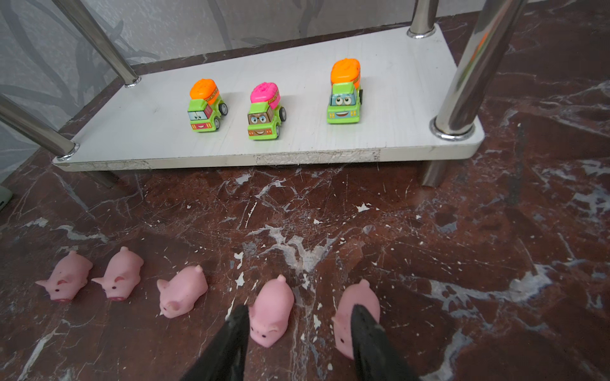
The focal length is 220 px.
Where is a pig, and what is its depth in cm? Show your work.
Location: (119, 281)
Edge pixels: (108, 263), (134, 287)
Apparent span = √((134 − 108)² + (287 − 263)²) = 35 px
Physical span ≈ 3.6 cm
Distance from the camera = focal length × physical span / apparent span = 220 × 3.6 / 35 = 22.6 cm
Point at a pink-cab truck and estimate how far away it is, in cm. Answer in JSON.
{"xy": [267, 114], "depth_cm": 19.7}
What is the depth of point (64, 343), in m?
0.22
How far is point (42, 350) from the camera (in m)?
0.22
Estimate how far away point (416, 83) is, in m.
0.21
